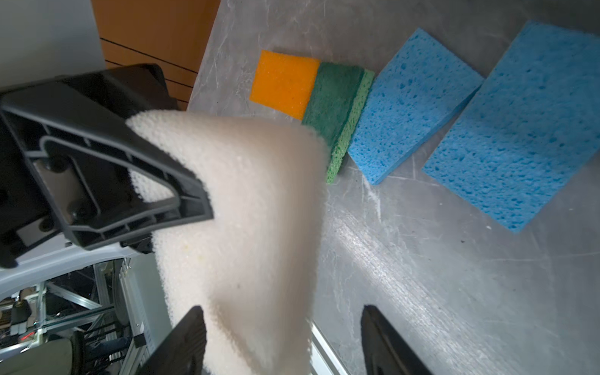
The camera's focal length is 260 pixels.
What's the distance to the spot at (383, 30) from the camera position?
I'd estimate 26.8 cm.
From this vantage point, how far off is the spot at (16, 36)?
Roughly 8.6 cm.
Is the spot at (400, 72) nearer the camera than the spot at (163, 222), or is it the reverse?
The nearer one is the spot at (163, 222).
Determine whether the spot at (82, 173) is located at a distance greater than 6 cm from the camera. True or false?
True.
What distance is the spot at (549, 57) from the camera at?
About 18.0 cm.
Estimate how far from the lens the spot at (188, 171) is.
7.8 cm, roughly.
